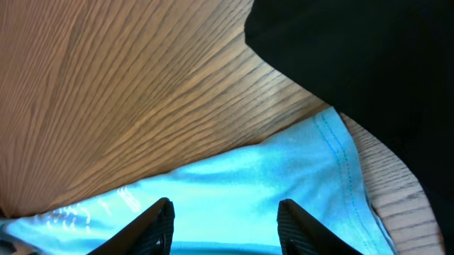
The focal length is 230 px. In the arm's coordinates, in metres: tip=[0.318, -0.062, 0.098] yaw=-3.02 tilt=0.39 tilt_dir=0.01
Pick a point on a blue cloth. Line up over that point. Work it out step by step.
Blue cloth: at (301, 167)
Where the gripper would land: (275, 124)
Gap right in the picture ≈ 0.025 m
Gap up in the picture ≈ -0.033 m
Picture right, in the arm's axes = (cos(yaw), sin(yaw)) = (cos(-3.02), sin(-3.02)) = (-0.993, -0.121)
Picture up, in the arm's axes = (-sin(yaw), cos(yaw)) = (0.121, -0.993)
Move = gap right · picture right + gap up · picture up = 0.025 · (-0.993, -0.121) + (-0.033) · (0.121, -0.993) = (-0.029, 0.030) m
Goal = tip + move = (0.318, -0.062) + (-0.029, 0.030) = (0.289, -0.032) m
Length of the move = √((-0.029)² + 0.030²) = 0.042 m
Lined up before the move (within 0.02 m)? 0.042 ≥ 0.02, so no
